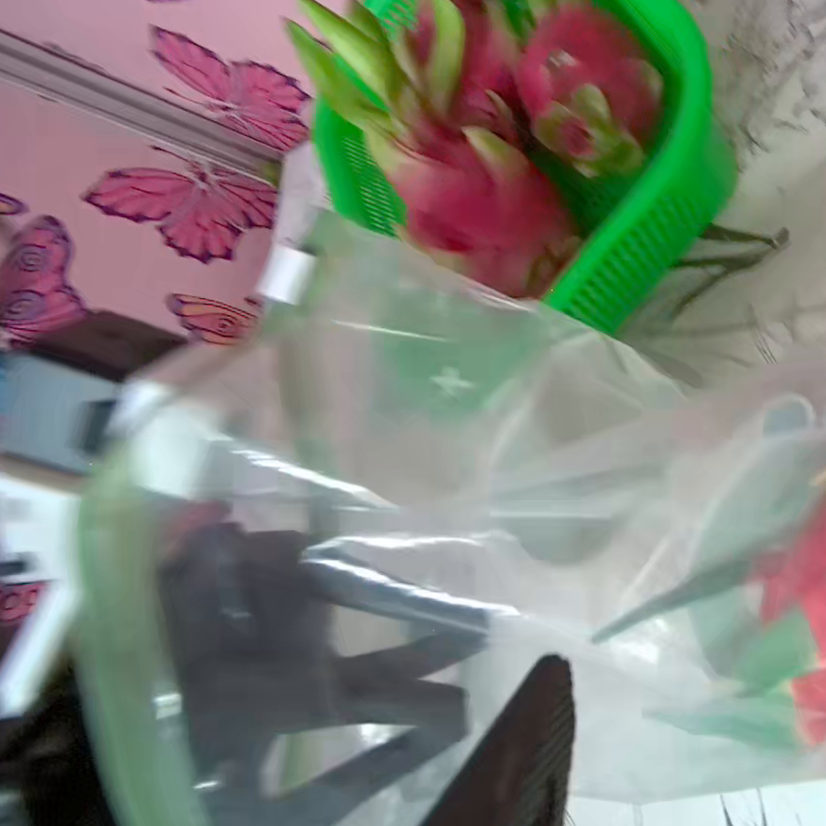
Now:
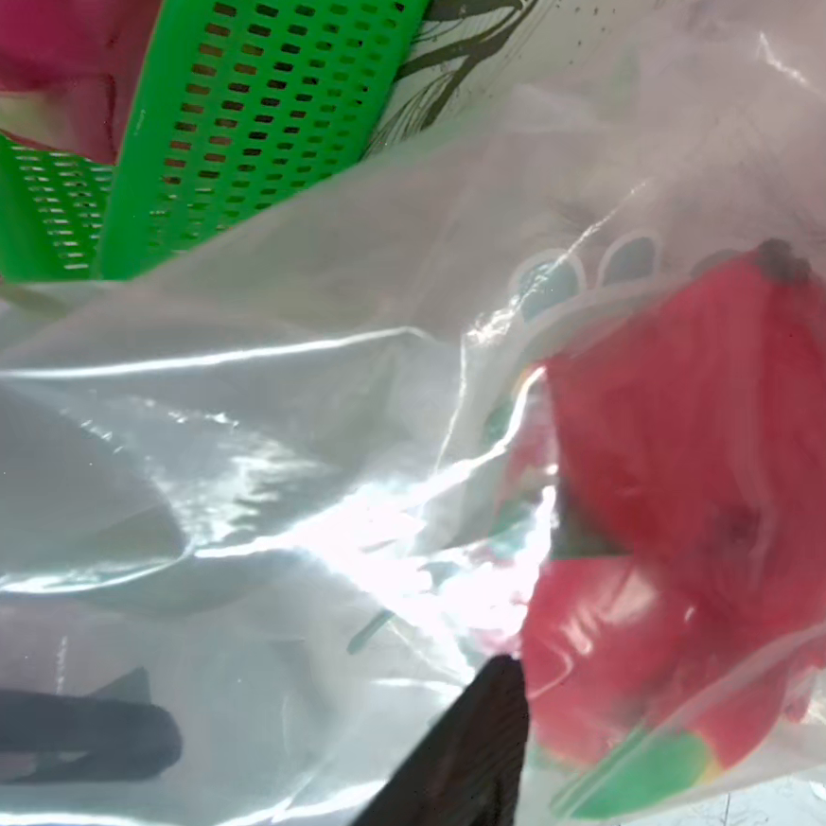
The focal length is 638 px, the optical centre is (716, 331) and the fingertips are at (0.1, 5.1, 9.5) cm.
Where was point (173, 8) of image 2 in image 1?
[606, 237]
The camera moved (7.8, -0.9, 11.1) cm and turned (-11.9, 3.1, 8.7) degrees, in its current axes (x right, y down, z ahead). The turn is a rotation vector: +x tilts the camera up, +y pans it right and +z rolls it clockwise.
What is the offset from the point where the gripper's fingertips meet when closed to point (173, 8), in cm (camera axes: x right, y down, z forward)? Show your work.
In image 1: (606, 237)
Lens distortion: small
With the camera's turn undone = (606, 237) rotated by (11.9, -3.1, -8.7) degrees = (539, 116)
Shift in x = 539 - 173 = 366 px
Pixels from centre = 539 - 716 = -177 px
Depth = (focal length * move right - pixels from centre * move ahead) / shift = (638 * 7.8 - (-177) * 11.1) / 366 = (4976.4 - (-1964.7)) / 366 = 6941.1 / 366 = 19.0 cm
Right of the camera ~ -16.2 cm
Down from the camera ~ -9.0 cm
Offset = (right, down, depth) - fingertips = (-16.2, -9.0, 19.0) - (0.1, 5.1, 9.5) = (-16.3, -14.1, 9.5) cm
Is that point where the fingertips would close? no
